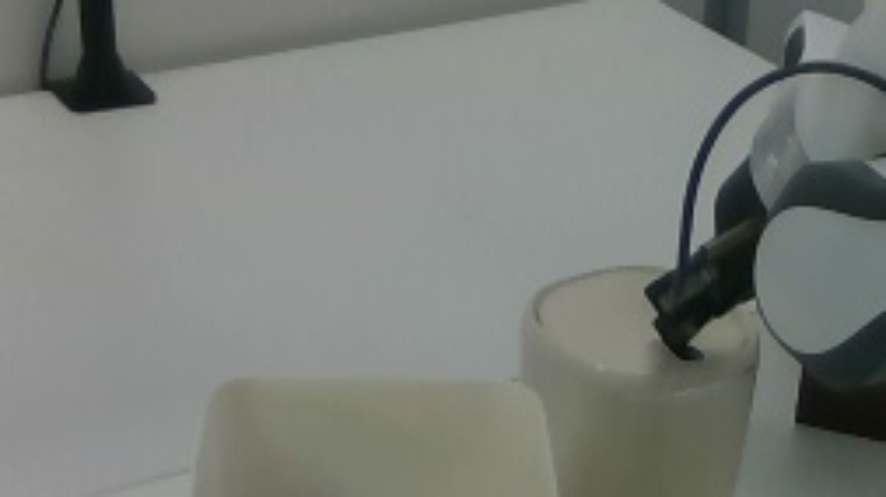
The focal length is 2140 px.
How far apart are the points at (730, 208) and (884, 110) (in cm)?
14.5
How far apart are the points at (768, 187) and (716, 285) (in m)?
0.085
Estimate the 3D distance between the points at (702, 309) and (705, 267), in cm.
6.6
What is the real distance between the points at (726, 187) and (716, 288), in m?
0.055
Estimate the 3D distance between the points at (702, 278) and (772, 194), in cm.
9.0
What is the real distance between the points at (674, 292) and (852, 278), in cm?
25.1
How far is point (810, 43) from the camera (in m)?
1.090
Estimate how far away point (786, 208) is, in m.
0.936
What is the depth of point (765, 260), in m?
0.943
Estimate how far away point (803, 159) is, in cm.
104.1
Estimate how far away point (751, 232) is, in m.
1.103
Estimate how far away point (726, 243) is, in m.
1.121
